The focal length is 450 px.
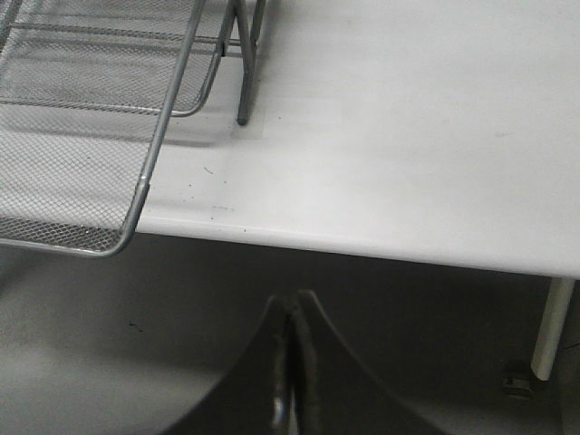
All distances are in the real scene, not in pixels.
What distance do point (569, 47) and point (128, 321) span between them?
3.548 ft

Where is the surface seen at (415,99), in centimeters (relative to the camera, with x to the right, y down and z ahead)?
(12.6, -10.5, 43.9)

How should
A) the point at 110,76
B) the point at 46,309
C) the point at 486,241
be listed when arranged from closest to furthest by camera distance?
the point at 486,241
the point at 110,76
the point at 46,309

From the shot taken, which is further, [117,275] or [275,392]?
[117,275]

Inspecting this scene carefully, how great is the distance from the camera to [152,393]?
1067 millimetres

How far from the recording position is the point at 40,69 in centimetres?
47.4

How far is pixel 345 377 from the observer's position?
0.07 m

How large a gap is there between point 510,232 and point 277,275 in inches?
28.29

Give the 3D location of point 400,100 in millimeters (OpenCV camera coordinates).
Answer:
(111, -105, 439)

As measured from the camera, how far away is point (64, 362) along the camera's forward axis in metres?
1.12

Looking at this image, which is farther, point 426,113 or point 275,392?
point 426,113

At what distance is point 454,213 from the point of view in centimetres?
38.3

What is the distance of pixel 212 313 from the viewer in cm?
113.2

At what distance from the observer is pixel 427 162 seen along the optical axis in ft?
1.33

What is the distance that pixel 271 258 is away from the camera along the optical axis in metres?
0.98

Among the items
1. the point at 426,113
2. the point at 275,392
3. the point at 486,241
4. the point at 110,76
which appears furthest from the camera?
the point at 110,76

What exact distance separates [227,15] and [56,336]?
41.51 inches

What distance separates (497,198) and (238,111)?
0.25 m

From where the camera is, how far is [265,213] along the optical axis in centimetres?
39.4

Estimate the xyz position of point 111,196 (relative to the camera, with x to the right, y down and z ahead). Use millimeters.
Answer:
(-162, -10, 412)

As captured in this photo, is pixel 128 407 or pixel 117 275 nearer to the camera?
pixel 128 407

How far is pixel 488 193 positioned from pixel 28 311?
1.21 m

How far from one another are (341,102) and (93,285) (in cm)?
100.1
